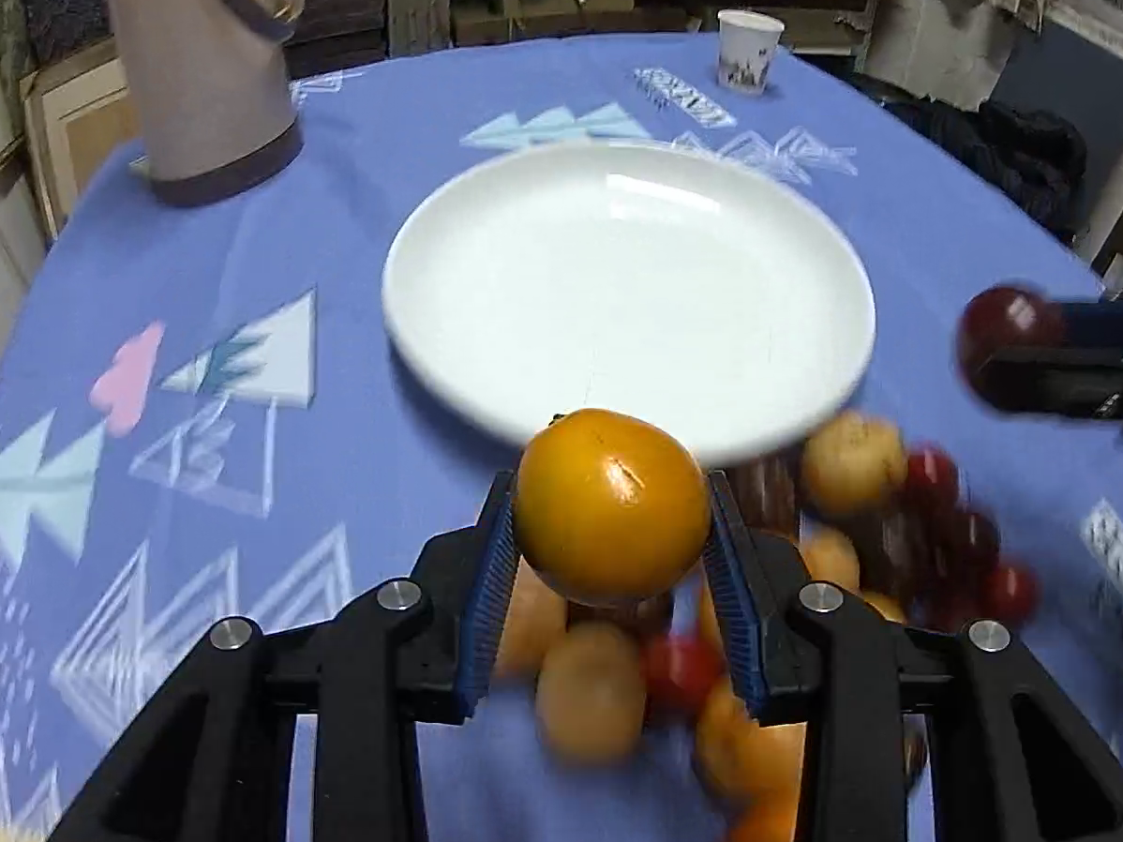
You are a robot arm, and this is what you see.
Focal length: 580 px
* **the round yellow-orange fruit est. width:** 36 mm.
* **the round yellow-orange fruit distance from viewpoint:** 92 mm.
